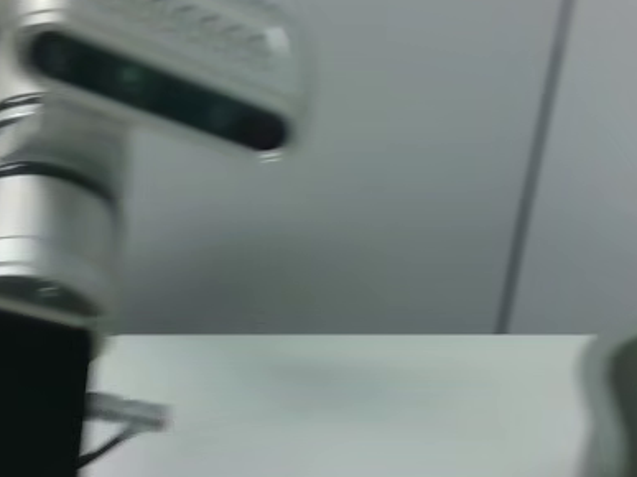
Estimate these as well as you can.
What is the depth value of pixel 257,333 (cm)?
80.3 centimetres
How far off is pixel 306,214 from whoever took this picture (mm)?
761 millimetres
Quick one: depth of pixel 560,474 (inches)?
22.5 inches
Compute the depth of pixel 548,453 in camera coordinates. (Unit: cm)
58.8 centimetres
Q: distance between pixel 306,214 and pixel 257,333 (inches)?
4.4 inches
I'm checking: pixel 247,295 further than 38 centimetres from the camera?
Yep
